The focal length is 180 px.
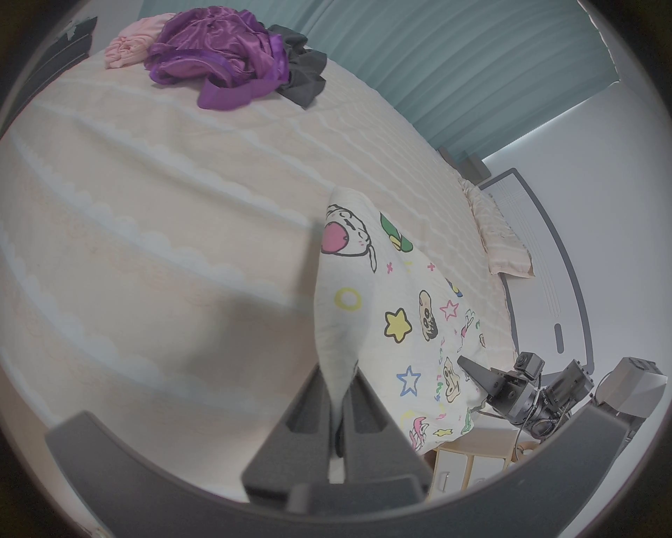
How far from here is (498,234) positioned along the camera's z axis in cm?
75.7

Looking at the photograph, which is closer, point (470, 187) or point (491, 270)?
point (491, 270)

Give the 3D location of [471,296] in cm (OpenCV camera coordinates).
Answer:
(34.4, 7.0, 38.9)

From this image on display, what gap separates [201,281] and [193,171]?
9.8 cm

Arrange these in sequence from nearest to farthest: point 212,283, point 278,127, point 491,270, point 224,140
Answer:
1. point 212,283
2. point 224,140
3. point 278,127
4. point 491,270

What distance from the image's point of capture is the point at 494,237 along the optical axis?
72.9 centimetres

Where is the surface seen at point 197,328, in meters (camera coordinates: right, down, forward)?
(-0.086, 0.037, 0.094)

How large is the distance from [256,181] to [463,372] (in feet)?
1.00

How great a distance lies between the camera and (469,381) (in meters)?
0.17

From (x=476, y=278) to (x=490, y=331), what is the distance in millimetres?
171

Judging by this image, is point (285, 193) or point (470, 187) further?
point (470, 187)

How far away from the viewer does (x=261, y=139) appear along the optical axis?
173 mm

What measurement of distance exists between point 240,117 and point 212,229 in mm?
166

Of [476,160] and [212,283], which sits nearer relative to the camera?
[212,283]

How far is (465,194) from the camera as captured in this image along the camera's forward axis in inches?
35.80

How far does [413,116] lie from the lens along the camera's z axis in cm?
107.8

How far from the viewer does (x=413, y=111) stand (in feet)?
3.42

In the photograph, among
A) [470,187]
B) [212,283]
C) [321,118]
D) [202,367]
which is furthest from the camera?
[470,187]

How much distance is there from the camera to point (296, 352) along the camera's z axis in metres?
0.12

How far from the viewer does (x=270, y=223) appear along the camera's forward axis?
0.485ft

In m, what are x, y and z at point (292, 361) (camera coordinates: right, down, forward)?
(-0.031, 0.067, 0.121)

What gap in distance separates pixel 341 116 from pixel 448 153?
1.61 metres

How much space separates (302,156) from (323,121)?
0.14 m
